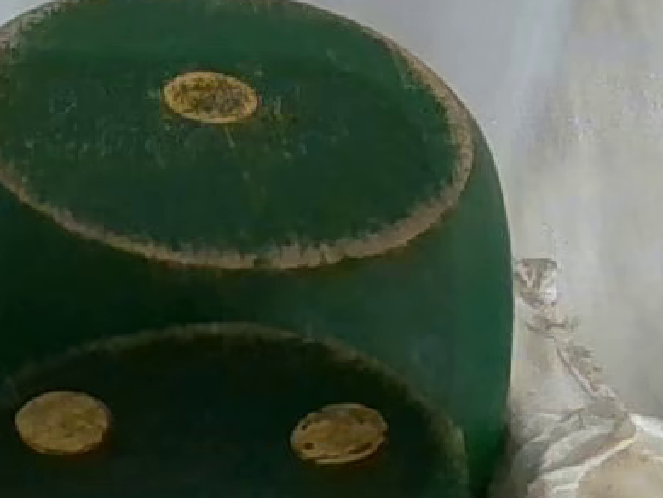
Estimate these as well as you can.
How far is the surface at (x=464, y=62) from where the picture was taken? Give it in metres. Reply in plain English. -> Depth: 0.347 metres.
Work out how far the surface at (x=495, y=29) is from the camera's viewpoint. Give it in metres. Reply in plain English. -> 0.350 metres from the camera.
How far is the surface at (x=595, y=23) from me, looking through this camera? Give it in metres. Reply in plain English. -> The depth is 0.368 metres.
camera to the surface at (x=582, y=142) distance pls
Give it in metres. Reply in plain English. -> The surface at (x=582, y=142) sits about 0.380 metres away.
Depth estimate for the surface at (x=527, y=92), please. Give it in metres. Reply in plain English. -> 0.363 metres.
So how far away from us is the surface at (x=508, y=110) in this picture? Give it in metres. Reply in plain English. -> 0.361 metres.
